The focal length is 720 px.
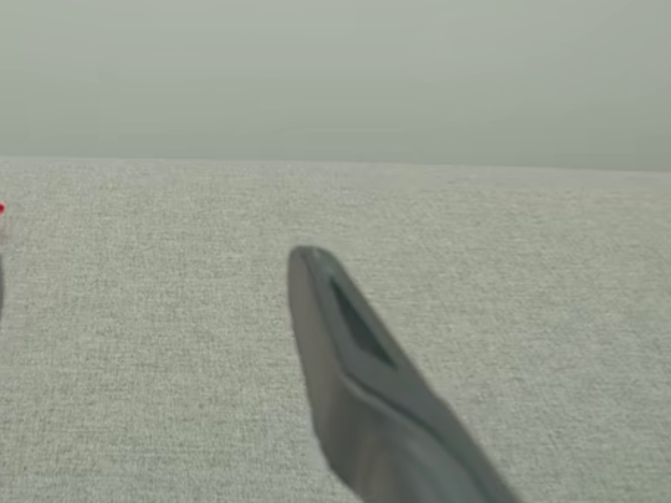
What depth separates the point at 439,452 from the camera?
0.264ft

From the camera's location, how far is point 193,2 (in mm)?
577

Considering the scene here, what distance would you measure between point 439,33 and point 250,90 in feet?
0.515

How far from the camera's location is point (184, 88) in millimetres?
619

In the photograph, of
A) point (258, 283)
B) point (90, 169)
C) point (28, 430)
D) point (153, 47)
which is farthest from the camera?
point (153, 47)

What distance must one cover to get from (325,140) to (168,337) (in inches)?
15.99

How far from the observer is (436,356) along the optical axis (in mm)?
311

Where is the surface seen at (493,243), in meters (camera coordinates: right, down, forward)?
(0.075, -0.005, 0.395)

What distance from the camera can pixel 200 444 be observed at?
251 mm

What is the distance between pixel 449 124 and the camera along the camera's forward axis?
67.5cm

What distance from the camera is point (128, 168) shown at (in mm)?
409

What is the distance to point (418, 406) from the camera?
3.37 inches

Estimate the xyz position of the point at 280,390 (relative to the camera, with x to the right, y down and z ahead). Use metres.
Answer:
(-0.021, 0.052, 0.278)

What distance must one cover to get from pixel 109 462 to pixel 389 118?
482mm

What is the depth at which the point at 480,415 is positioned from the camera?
0.952 feet

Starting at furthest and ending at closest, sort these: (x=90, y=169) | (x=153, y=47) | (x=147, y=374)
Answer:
(x=153, y=47), (x=90, y=169), (x=147, y=374)

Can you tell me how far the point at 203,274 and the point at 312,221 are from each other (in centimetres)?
7.8

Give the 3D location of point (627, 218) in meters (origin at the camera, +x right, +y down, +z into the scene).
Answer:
(0.150, -0.019, 0.440)

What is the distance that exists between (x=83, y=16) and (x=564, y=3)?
1.259 ft

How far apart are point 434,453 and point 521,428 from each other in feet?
0.719

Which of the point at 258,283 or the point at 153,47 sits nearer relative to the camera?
the point at 258,283

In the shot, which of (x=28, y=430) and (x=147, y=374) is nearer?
(x=28, y=430)
